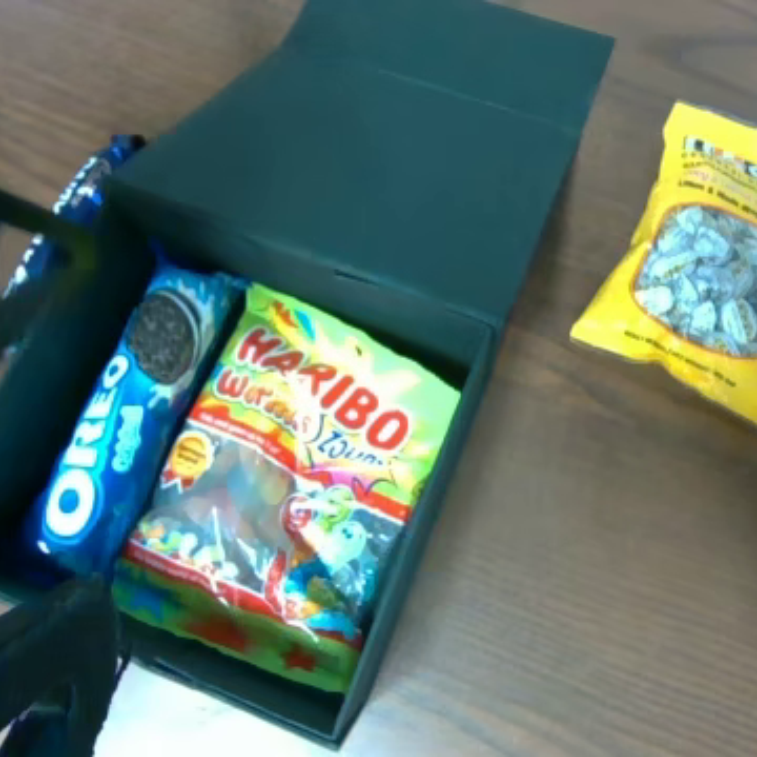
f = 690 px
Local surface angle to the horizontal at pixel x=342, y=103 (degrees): 26
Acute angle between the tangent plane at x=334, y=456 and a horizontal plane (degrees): 29
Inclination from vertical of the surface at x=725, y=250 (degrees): 87
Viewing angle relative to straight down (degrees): 17
